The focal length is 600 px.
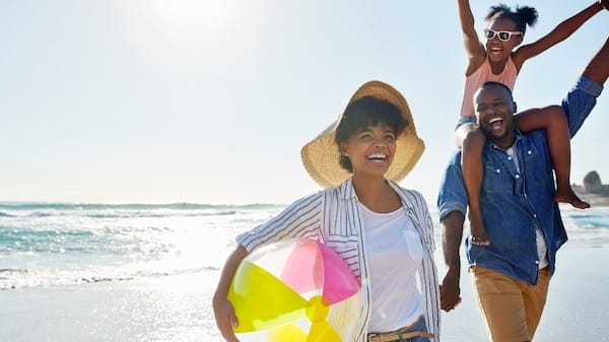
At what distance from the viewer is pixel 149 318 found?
662cm

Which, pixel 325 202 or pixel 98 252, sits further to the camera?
pixel 98 252

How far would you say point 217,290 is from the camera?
2395mm

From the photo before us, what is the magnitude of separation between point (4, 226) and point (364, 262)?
21335 mm

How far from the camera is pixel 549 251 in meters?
3.22

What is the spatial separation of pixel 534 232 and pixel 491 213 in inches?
9.2

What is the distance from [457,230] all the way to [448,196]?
0.66 feet

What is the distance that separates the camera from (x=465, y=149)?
319cm

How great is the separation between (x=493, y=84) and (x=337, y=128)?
0.95 meters

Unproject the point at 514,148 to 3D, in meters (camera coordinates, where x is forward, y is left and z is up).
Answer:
(3.23, -1.13, 0.12)

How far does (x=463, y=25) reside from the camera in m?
3.86

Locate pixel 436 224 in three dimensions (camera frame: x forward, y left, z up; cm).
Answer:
(2028, -446, -181)

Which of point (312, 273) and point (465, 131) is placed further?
point (465, 131)

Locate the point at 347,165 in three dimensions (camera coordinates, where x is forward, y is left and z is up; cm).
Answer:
(310, -22, 3)

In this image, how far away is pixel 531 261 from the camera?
3.14 metres

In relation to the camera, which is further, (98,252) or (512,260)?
(98,252)

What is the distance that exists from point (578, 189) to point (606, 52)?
31237 mm

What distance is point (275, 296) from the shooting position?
2307 millimetres

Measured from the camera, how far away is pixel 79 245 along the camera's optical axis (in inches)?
589

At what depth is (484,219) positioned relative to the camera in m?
3.23

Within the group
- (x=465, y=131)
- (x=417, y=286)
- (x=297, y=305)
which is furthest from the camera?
(x=465, y=131)

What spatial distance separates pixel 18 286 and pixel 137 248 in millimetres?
6004

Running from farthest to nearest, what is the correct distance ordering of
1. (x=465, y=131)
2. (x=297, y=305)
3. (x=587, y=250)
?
(x=587, y=250) > (x=465, y=131) > (x=297, y=305)
